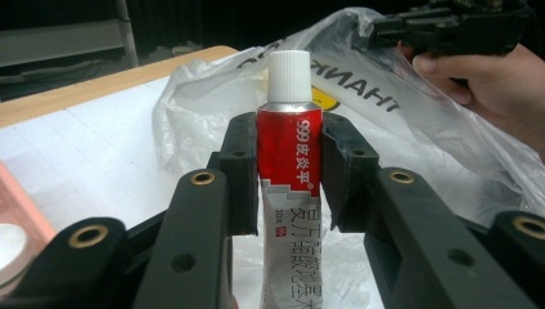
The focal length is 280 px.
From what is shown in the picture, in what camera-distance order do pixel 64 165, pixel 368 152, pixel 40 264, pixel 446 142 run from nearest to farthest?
1. pixel 40 264
2. pixel 368 152
3. pixel 446 142
4. pixel 64 165

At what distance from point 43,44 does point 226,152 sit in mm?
1764

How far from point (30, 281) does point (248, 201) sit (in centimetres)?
5.0

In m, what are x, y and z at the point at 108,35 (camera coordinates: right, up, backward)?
(-0.887, 0.646, -1.503)

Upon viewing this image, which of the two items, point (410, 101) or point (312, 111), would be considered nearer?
point (312, 111)

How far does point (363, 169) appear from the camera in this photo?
8.1 cm

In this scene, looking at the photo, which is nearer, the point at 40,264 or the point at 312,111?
the point at 40,264

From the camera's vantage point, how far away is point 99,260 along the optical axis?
0.172 ft

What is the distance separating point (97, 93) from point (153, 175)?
0.226 meters

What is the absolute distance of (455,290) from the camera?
4.5 cm

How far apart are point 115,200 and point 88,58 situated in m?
1.614

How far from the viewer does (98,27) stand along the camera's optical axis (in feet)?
4.780

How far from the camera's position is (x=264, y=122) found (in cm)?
10.0

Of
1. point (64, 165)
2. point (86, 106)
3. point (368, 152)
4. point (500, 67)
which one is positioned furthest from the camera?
point (86, 106)

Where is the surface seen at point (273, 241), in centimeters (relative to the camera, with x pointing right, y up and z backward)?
(0.1, -3.1, -9.9)

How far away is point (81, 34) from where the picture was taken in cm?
143.0

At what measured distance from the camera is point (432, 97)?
244 mm

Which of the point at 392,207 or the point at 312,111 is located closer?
the point at 392,207

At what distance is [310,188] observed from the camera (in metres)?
0.098

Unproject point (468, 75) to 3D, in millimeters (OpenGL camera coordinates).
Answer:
(164, 66, -230)

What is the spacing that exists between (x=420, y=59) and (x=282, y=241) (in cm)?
21.3

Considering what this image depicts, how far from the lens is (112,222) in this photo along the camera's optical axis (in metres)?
0.063
